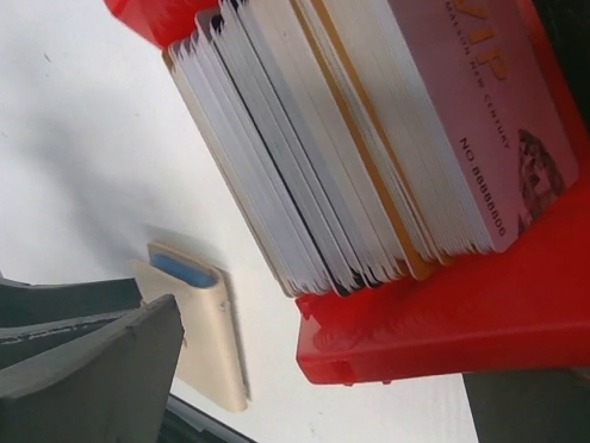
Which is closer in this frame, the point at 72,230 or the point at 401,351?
the point at 401,351

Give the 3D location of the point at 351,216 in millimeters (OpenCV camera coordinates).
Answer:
(15, -1, 116)

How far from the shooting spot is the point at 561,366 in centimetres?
8.1

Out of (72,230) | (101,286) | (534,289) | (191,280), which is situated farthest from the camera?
(72,230)

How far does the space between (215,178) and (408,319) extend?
0.548 feet

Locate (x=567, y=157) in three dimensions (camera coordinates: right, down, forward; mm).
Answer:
(75, -18, 122)

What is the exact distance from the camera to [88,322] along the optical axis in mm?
227

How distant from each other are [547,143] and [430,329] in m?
0.06

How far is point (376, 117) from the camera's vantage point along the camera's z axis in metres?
0.10

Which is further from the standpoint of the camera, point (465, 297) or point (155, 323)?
point (155, 323)

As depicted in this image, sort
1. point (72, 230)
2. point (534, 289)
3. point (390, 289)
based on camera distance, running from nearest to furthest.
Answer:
point (534, 289), point (390, 289), point (72, 230)

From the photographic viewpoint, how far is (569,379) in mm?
76

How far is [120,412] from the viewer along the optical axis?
103 millimetres

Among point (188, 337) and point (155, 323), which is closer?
point (155, 323)

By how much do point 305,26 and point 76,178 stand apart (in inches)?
11.32

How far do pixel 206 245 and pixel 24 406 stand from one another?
0.21 m

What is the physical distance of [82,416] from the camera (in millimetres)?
87

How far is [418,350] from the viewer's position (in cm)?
9.9

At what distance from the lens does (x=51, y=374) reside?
0.08 meters

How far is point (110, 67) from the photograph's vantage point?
0.878 feet

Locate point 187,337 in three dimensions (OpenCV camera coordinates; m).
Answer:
(-0.071, 0.078, 0.311)

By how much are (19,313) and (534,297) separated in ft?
1.02
